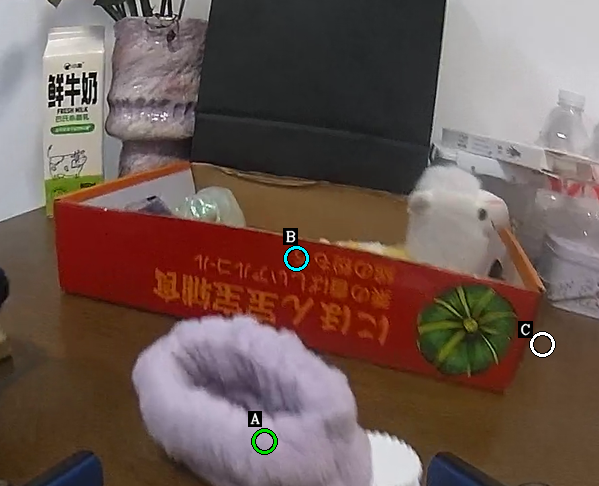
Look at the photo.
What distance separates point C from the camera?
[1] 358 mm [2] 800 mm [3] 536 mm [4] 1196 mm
1

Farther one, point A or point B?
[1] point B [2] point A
1

